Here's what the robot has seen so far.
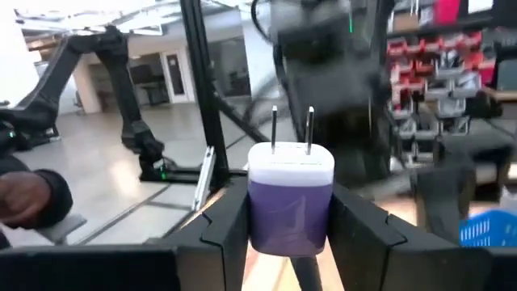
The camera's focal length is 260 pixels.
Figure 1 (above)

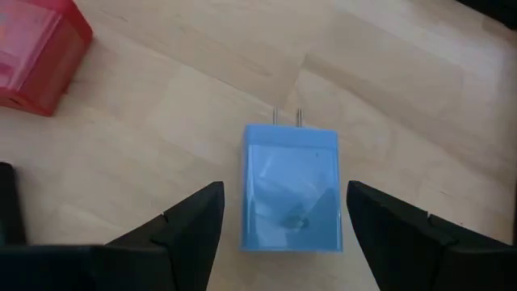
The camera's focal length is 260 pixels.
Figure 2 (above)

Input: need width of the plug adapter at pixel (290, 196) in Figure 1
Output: 2.8 centimeters.
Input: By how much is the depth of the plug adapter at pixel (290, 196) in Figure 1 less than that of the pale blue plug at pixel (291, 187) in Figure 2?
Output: 2.9 centimeters.
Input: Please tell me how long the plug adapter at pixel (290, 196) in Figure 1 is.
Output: 4.1 centimeters.
